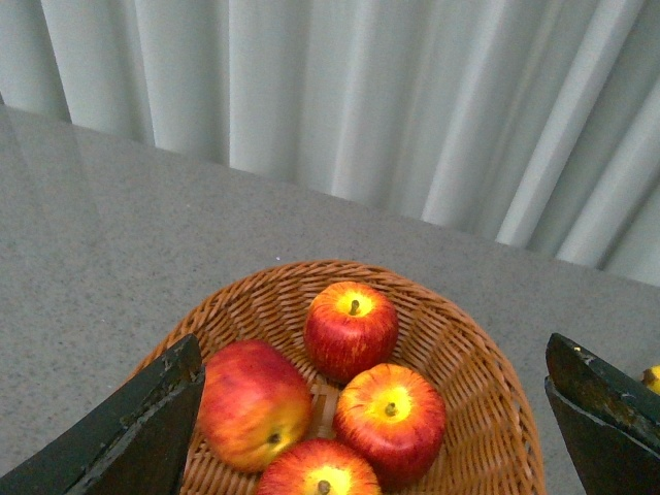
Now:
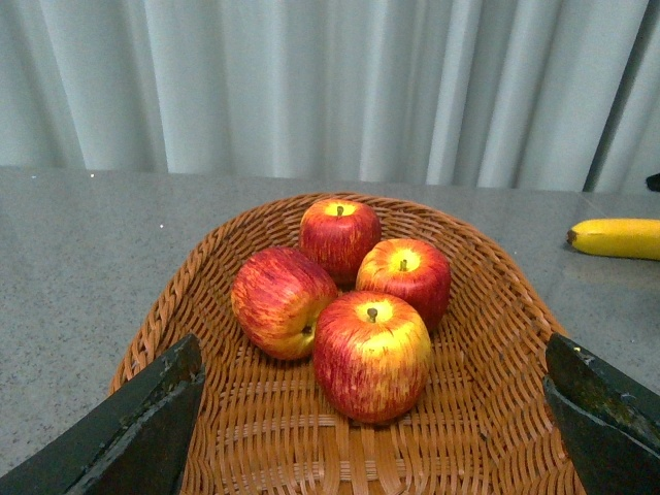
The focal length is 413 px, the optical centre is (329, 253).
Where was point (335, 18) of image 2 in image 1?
[434, 37]
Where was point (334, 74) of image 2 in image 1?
[420, 99]
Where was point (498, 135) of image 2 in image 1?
[598, 208]
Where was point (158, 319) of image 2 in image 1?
hidden
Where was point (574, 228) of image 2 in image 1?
[655, 370]
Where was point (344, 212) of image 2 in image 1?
[359, 310]
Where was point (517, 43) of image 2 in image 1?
[656, 107]
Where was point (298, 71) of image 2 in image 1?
[378, 91]
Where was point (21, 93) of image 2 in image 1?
[108, 61]
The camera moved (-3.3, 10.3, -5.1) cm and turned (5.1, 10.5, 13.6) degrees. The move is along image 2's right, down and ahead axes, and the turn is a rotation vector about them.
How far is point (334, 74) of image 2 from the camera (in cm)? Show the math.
Match in image 1: (420, 99)
Lens distortion: small
Without the rotation = (420, 99) rotated by (-5.1, -10.5, -13.6) degrees = (310, 134)
Parallax in y = 134 - 74 = 60 px
Pixels from centre = 134 - 253 = -119 px
Depth = (focal length · move down - pixels from centre · move ahead) / parallax = (413 · 10.3 - (-119) · (-5.1)) / 60 = (4253.9 - 606.9) / 60 = 3647 / 60 = 60.8 cm
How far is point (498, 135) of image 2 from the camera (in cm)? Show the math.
Match in image 1: (598, 208)
Lens distortion: small
Without the rotation = (598, 208) rotated by (-5.1, -10.5, -13.6) degrees = (487, 200)
Parallax in y = 200 - 135 = 65 px
Pixels from centre = 200 - 253 = -53 px
Depth = (focal length · move down - pixels from centre · move ahead) / parallax = (413 · 10.3 - (-53) · (-5.1)) / 65 = (4253.9 - 270.3) / 65 = 3983.6 / 65 = 61.3 cm
